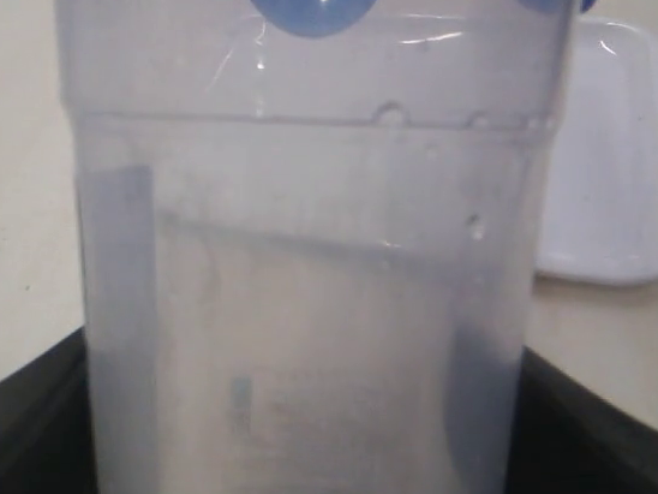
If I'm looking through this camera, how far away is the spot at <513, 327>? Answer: 21.3 cm.
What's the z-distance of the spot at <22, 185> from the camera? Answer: 30.7 cm.
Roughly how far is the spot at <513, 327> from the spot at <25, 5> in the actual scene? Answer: 44.2 cm.
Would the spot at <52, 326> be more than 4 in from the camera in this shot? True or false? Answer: True.
